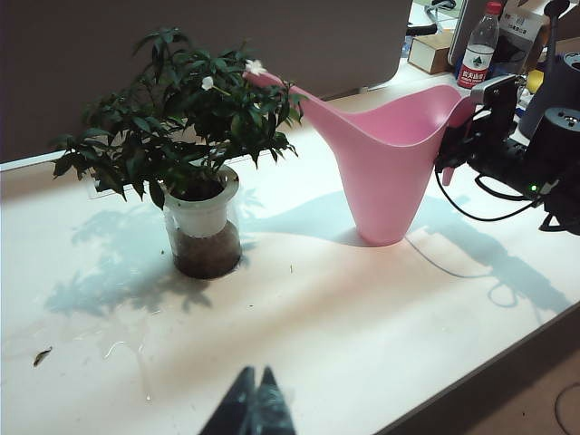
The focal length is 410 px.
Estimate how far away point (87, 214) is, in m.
0.695
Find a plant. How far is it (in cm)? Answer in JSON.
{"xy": [188, 91], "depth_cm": 41.2}
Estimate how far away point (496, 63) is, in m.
1.169
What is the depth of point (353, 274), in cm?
62.2
